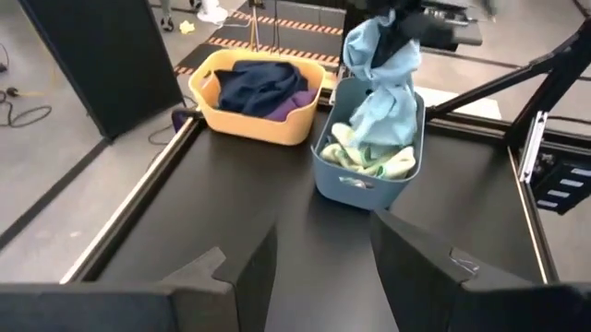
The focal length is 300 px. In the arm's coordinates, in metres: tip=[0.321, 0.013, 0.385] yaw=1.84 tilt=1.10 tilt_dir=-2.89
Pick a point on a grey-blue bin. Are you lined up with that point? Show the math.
Grey-blue bin: at (355, 180)
Spot straight below the gripper: below the image
Error right in the image ~ 0.094 m
Error up in the image ~ 0.257 m
Image right, in the arm's axes = (cos(yaw), sin(yaw)) = (cos(1.84), sin(1.84)) = (-0.266, 0.964)
Image up, in the arm's axes = (-sin(yaw), cos(yaw)) = (-0.964, -0.266)
Move = error right * image right + error up * image up = 0.094 * (-0.266, 0.964) + 0.257 * (-0.964, -0.266) = (-0.273, 0.022) m
Target = tip + move = (0.321, 0.013) + (-0.273, 0.022) = (0.048, 0.035) m
Length of the move = sqrt((-0.273)**2 + 0.022**2) = 0.274 m
Lined up (within 0.02 m)? 0.274 >= 0.02, so no
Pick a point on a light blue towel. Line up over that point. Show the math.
Light blue towel: at (380, 88)
Spot straight below the gripper: below the image
Error right in the image ~ 0.126 m
Error up in the image ~ 0.355 m
Image right, in the arm's axes = (cos(yaw), sin(yaw)) = (cos(1.84), sin(1.84)) = (-0.266, 0.964)
Image up, in the arm's axes = (-sin(yaw), cos(yaw)) = (-0.964, -0.266)
Move = error right * image right + error up * image up = 0.126 * (-0.266, 0.964) + 0.355 * (-0.964, -0.266) = (-0.376, 0.027) m
Target = tip + move = (0.321, 0.013) + (-0.376, 0.027) = (-0.055, 0.040) m
Length of the move = sqrt((-0.376)**2 + 0.027**2) = 0.377 m
Lined up to begin with (within 0.02 m)? 0.377 >= 0.02, so no
